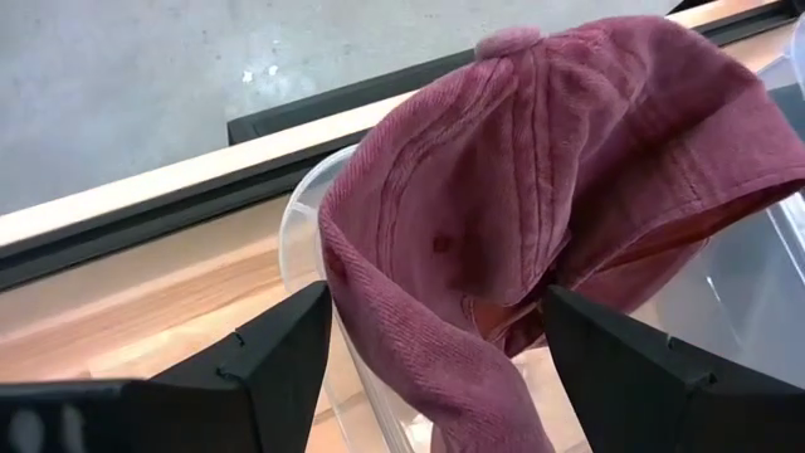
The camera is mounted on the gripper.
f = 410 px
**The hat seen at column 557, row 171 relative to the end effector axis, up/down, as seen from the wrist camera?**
up 2.9 cm

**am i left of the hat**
yes

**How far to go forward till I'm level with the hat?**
2.9 cm

